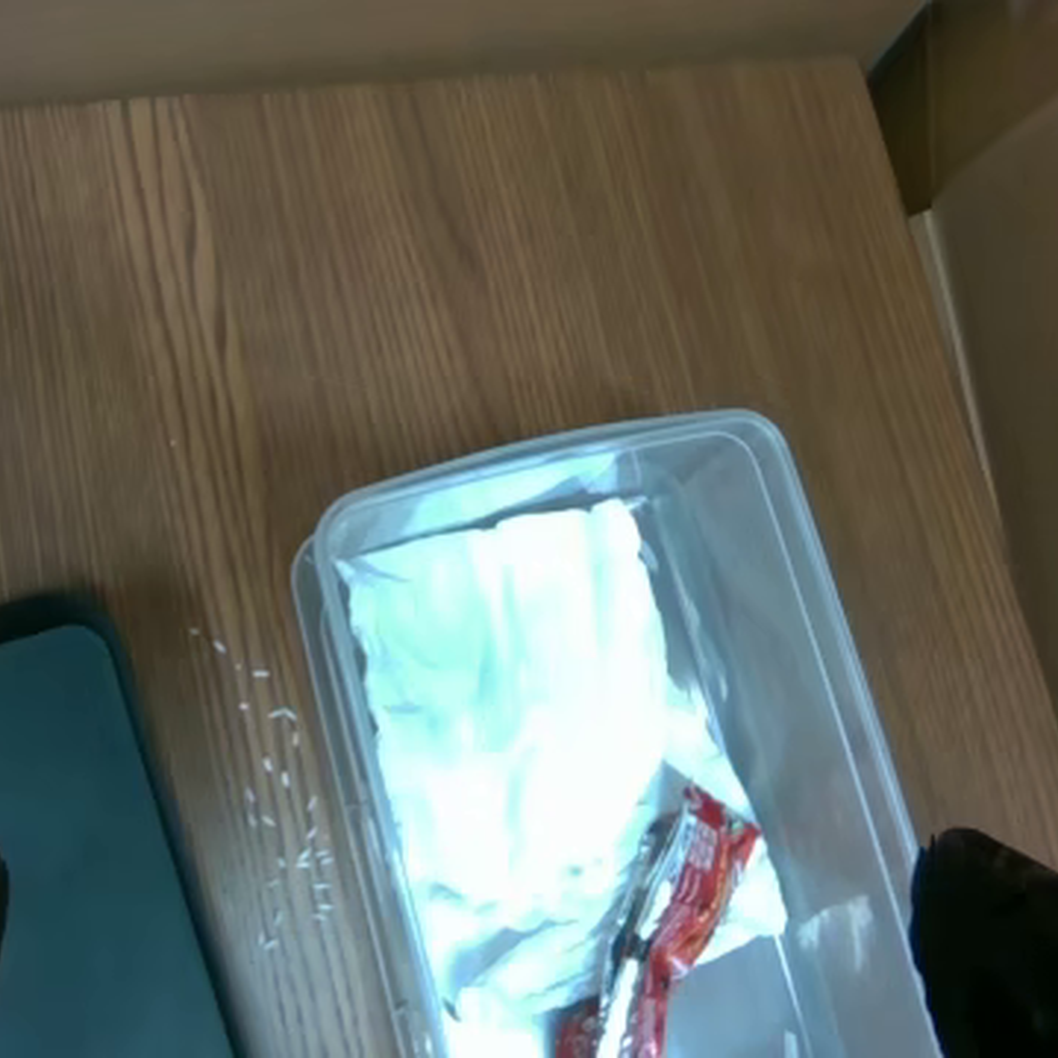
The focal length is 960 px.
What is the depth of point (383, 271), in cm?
45.5
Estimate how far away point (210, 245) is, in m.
0.438
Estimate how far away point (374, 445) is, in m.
0.438
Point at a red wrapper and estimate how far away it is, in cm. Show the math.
Location: (686, 912)
Opposite edges: (622, 919), (694, 958)
Size in pixels = sqrt((694 - 622)^2 + (958 - 919)^2) = 82 px
Actual size: about 3.3 cm
Depth = focal length * actual size / size in pixels = 960 * 3.3 / 82 = 38.6 cm
